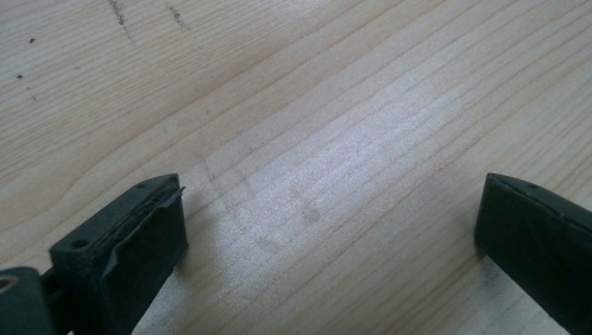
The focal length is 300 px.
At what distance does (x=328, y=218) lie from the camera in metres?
0.100

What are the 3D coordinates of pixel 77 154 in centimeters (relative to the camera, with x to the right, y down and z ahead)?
(-7.9, -0.5, 10.9)

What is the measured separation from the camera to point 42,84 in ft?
0.390

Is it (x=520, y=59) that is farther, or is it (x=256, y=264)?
(x=520, y=59)

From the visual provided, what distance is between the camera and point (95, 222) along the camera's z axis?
61 mm

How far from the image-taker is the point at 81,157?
0.109 meters

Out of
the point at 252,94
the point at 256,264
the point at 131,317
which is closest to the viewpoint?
the point at 131,317

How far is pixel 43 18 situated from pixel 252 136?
108 mm

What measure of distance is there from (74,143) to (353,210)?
10.4 cm

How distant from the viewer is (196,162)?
107 millimetres

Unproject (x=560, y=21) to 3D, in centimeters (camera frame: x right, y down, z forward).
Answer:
(11.2, -6.2, 12.8)

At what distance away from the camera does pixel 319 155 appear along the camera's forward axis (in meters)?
0.107

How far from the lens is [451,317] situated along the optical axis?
0.298 ft

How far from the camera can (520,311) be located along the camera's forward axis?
3.60 inches

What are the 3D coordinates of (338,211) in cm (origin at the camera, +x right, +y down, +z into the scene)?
(1.4, 1.5, 10.1)

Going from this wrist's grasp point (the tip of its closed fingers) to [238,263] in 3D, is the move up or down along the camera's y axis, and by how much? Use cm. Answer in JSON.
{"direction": "down", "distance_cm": 2.3}

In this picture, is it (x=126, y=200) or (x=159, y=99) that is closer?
(x=126, y=200)

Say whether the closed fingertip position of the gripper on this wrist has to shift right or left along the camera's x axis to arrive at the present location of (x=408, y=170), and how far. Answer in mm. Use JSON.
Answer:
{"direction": "right", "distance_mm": 30}

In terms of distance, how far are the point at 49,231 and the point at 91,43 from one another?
0.077 metres

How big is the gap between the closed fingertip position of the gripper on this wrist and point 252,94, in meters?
0.045

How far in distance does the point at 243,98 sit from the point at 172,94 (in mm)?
28

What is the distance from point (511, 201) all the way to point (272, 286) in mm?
69

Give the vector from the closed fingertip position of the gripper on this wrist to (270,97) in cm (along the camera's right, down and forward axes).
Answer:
(-2.0, -3.4, 0.2)

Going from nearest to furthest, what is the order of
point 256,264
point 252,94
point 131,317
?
point 131,317 < point 256,264 < point 252,94

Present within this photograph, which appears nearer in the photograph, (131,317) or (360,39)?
(131,317)

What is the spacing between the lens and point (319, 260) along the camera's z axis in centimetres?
9.6

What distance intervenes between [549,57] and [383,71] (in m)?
0.069
